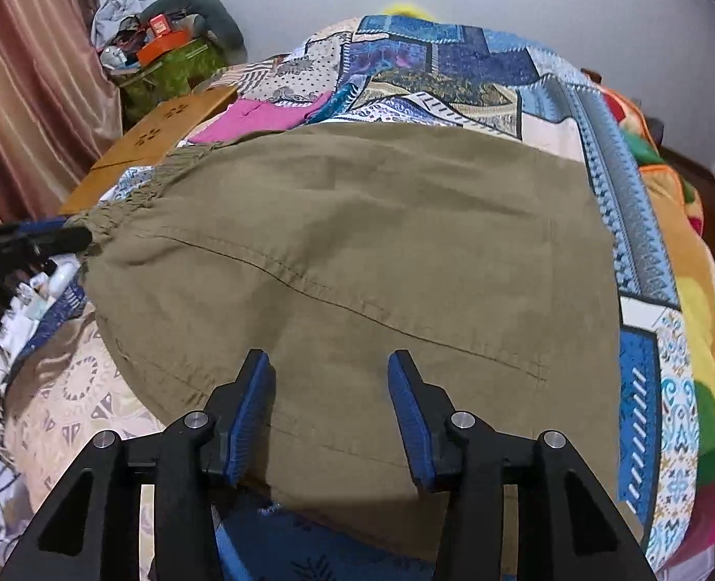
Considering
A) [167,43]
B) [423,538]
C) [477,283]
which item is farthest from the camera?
[167,43]

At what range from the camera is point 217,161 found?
19.2 centimetres

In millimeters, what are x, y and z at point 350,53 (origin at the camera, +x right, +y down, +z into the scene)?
(-2, -517, 559)

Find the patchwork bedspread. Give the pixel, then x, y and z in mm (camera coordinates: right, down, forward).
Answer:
(470, 64), at (237, -439, 484)

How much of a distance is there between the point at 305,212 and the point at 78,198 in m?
0.750

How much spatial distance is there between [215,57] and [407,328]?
6.050 ft

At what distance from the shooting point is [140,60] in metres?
0.936

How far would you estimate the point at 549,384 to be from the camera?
12.1cm

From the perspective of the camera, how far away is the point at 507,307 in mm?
141

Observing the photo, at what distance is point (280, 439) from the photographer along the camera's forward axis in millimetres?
97

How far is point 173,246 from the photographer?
14.3cm

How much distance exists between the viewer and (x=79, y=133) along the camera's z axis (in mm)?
987

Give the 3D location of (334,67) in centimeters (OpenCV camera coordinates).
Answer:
(-3.9, -48.4, 57.1)

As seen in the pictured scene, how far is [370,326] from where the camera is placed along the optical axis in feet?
0.420

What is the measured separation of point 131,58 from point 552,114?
1.790 m

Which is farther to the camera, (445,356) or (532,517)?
(445,356)

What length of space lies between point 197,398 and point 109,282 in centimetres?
9.1

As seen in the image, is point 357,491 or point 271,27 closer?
point 357,491
